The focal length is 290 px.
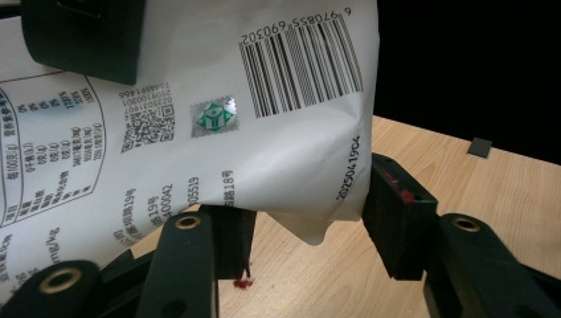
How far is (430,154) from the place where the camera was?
0.34 metres

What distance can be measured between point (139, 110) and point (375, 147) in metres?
0.32

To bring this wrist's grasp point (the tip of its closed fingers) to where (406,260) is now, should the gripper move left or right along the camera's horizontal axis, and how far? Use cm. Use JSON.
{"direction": "right", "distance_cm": 2.2}

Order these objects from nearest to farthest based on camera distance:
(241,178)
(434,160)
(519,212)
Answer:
(241,178) < (519,212) < (434,160)

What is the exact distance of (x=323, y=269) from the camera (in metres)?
0.21

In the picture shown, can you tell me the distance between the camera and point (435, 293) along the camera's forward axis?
0.07m

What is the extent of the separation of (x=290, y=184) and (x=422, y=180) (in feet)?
0.90

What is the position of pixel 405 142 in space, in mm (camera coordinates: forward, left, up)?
(363, -158, 21)

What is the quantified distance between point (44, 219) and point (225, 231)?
4.3 centimetres

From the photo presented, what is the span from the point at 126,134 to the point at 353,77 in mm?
60

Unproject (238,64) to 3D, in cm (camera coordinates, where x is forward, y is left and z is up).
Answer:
(7.2, 1.1, 2.4)

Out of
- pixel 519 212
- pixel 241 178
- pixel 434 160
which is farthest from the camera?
pixel 434 160

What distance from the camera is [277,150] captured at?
68 millimetres

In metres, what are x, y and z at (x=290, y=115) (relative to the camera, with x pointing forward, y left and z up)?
(0.071, -0.002, 0.011)

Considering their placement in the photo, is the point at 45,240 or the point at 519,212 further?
the point at 519,212

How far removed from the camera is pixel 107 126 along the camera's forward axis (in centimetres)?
7.4

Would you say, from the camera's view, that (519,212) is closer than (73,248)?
No

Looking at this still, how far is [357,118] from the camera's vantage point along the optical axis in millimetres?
72

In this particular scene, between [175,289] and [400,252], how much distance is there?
0.05m

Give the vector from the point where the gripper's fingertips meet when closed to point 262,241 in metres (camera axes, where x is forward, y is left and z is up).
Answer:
(0.123, 0.025, -0.060)

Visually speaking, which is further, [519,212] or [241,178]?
[519,212]

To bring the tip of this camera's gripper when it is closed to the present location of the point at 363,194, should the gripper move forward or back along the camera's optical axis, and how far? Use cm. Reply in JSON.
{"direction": "back", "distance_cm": 3.0}

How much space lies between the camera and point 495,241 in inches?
2.35

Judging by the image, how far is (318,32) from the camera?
0.07 meters

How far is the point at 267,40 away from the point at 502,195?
1.007 ft

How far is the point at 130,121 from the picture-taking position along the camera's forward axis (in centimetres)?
7.4

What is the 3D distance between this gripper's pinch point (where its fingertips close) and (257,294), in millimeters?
123
